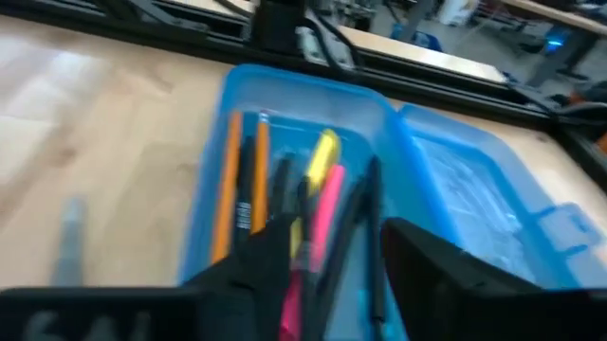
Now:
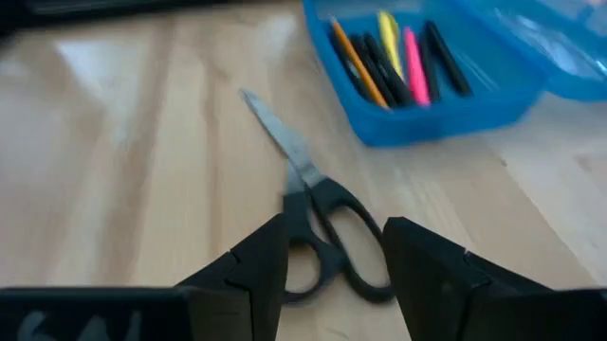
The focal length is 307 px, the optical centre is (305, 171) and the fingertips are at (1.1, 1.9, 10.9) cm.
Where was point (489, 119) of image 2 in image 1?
out of view
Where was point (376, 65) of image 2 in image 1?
[278, 206]
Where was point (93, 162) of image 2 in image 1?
out of view
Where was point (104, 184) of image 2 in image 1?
out of view
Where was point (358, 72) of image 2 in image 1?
[251, 211]
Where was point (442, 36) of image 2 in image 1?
[382, 184]
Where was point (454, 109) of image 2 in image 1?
out of view
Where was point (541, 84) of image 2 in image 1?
out of view
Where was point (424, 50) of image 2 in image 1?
[351, 206]
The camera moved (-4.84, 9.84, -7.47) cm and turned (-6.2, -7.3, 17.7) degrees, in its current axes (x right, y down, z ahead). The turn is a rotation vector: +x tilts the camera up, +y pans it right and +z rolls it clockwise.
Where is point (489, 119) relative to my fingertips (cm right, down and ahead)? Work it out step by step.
Match in image 1: out of view, so can't triangulate
Depth ≈ 20.7 cm
Right of the camera ≈ 12.6 cm
Down from the camera ≈ -3.5 cm
From the fingertips = (right, down, depth) - fingertips = (12.6, -3.5, 20.7) - (1.1, 1.9, 10.9) = (11.5, -5.4, 9.8) cm
Between the fingers? no
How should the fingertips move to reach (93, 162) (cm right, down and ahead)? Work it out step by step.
Match in image 1: out of view, so can't triangulate
Depth ≈ 21.9 cm
Right of the camera ≈ -15.4 cm
Down from the camera ≈ -0.6 cm
From the fingertips = (right, down, depth) - fingertips = (-15.4, -0.6, 21.9) - (1.1, 1.9, 10.9) = (-16.5, -2.5, 11.0) cm
Between the fingers? no
